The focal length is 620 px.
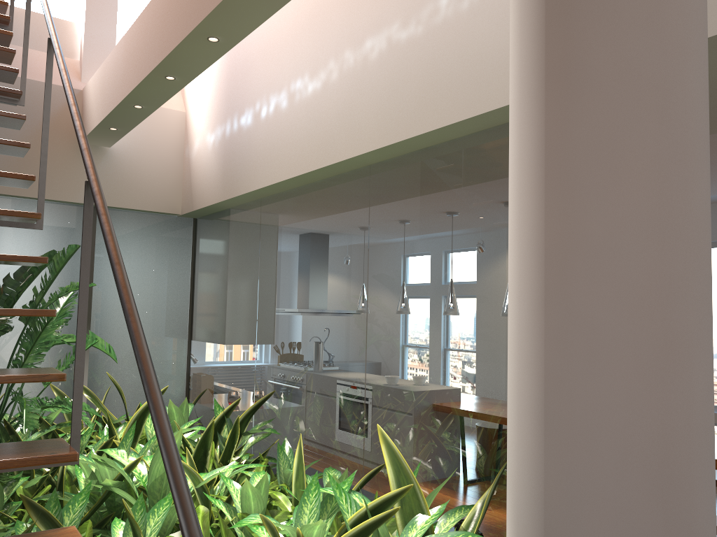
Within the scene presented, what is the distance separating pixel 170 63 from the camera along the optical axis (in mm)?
2991

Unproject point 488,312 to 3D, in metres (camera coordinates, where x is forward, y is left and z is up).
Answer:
(2.38, -0.50, -0.17)

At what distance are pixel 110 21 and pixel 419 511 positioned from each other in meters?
4.31

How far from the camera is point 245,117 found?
3.98 meters

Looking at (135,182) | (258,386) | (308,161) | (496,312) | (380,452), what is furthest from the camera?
(135,182)

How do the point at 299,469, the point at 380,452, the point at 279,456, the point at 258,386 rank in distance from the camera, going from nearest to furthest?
the point at 299,469 < the point at 380,452 < the point at 279,456 < the point at 258,386

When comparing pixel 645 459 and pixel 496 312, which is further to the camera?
pixel 496 312

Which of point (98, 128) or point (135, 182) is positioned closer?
point (98, 128)

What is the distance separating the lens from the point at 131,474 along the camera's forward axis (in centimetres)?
261

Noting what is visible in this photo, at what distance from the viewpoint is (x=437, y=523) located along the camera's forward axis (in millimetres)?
2201

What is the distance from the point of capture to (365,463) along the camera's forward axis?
296 cm

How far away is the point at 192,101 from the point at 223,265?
1350 millimetres

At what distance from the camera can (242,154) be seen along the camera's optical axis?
13.1ft

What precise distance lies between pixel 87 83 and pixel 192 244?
139cm

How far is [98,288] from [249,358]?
4.54ft

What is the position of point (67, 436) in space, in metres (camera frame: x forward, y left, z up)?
(3.69, 1.73, -1.00)

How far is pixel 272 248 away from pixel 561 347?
10.0ft

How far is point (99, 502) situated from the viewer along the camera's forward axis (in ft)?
8.18

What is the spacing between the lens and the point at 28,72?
14.2 feet

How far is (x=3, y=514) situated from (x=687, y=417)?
8.40 ft

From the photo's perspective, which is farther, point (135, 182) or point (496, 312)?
point (135, 182)

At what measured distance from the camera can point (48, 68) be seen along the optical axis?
7.46ft

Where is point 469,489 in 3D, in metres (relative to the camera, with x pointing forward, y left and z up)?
(2.40, -0.43, -0.85)
